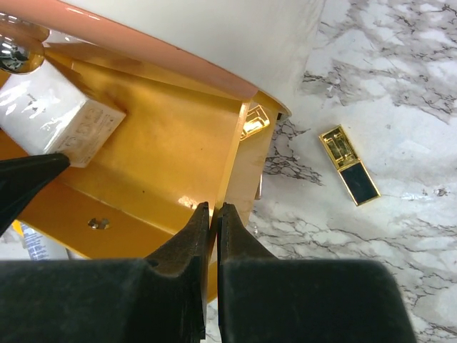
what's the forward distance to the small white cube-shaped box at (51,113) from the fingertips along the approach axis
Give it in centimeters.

7.7 cm.

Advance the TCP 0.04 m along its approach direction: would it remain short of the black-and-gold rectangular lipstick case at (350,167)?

Yes.

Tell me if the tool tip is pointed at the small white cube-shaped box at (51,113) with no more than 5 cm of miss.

No.

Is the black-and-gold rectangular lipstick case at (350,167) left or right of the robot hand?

Right.

